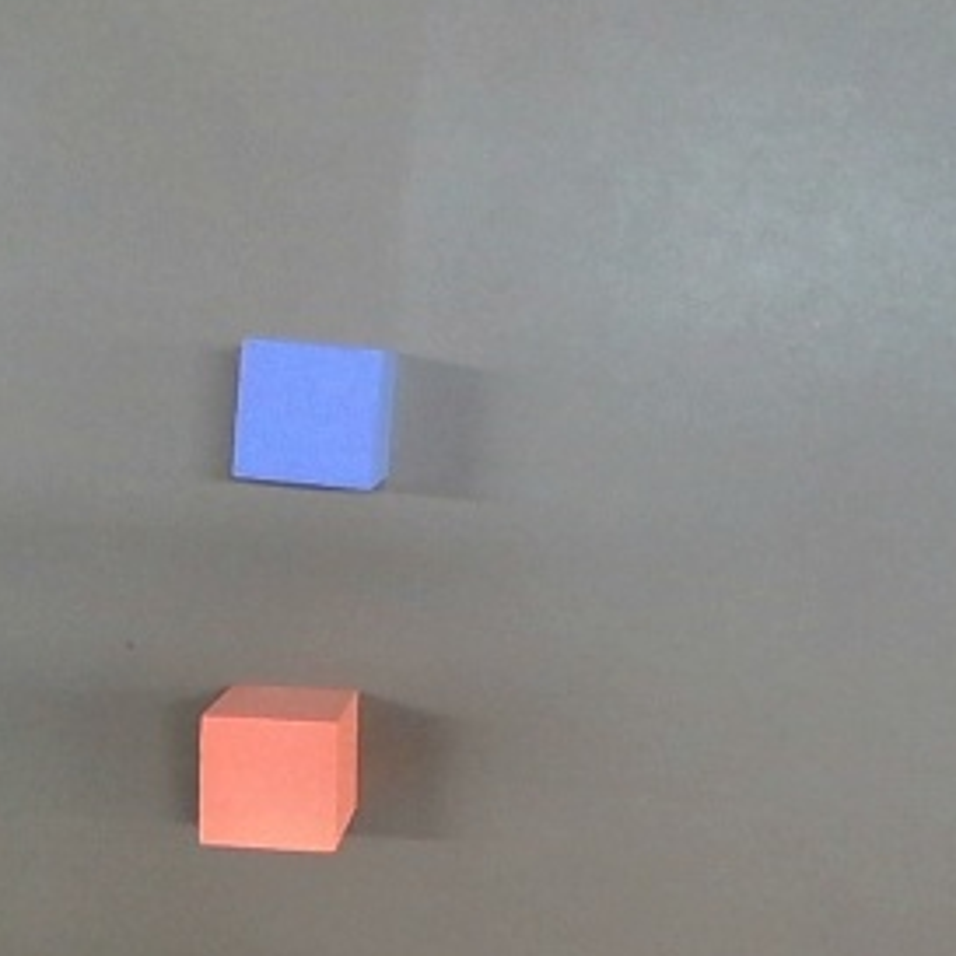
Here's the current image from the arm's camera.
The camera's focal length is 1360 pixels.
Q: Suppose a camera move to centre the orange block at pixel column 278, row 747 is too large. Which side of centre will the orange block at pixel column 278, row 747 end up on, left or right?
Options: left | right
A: right
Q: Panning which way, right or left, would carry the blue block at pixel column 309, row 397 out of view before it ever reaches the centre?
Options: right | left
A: right
